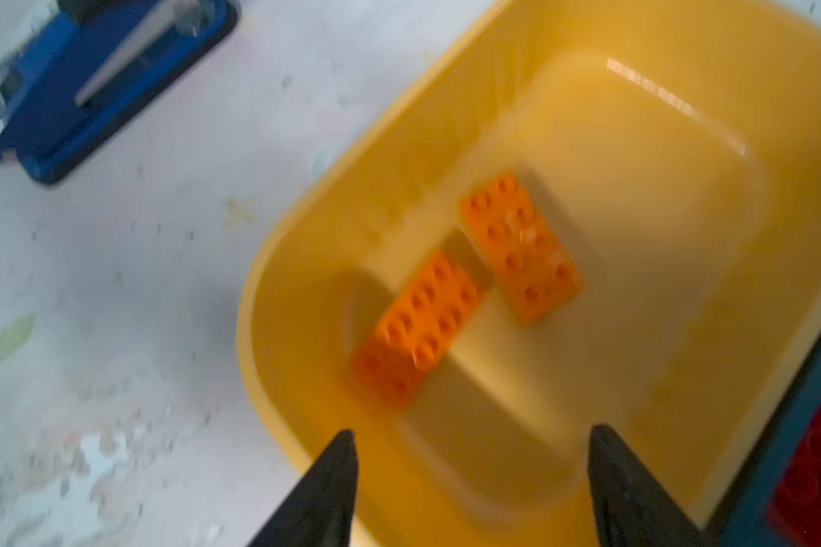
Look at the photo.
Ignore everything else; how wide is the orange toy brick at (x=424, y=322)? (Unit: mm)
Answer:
32 mm
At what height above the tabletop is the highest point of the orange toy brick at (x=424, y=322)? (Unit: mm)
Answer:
24 mm
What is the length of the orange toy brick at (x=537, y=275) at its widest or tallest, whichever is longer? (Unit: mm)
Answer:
63 mm
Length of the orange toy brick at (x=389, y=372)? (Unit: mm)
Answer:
32 mm
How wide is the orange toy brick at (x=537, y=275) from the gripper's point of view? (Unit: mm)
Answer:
33 mm
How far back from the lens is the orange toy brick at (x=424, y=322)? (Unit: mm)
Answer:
181 mm
